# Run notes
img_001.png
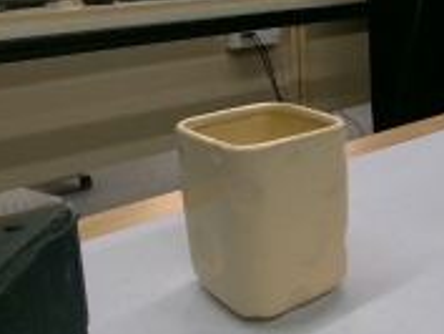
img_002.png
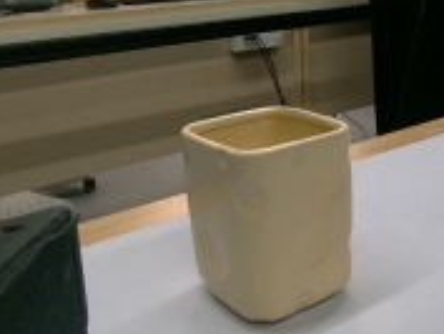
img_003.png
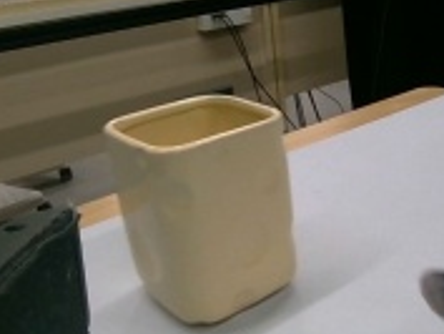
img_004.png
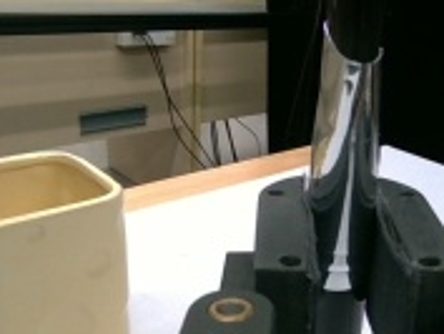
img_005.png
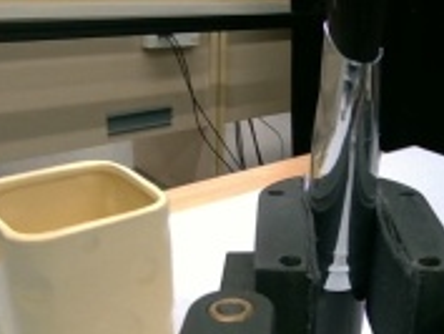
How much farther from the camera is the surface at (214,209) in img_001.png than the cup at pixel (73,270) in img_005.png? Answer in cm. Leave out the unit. 5
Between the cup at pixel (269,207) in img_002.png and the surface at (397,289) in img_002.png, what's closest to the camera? cup at pixel (269,207) in img_002.png
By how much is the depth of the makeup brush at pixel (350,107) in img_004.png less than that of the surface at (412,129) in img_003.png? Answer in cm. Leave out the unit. 48
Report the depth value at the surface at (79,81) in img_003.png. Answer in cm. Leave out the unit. 149
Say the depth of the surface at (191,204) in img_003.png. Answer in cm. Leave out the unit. 27
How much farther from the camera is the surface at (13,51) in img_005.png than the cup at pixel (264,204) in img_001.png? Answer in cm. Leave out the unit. 113
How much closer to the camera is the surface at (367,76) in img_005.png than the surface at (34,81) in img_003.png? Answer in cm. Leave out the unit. 135
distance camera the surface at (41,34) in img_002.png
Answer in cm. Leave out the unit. 136
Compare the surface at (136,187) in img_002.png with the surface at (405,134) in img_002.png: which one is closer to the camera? surface at (405,134) in img_002.png
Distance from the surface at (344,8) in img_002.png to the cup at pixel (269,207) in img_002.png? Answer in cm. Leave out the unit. 129
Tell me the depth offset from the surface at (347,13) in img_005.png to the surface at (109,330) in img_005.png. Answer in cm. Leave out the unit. 19
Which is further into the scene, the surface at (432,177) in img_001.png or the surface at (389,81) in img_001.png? surface at (389,81) in img_001.png
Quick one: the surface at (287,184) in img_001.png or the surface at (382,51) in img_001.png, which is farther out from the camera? surface at (382,51) in img_001.png
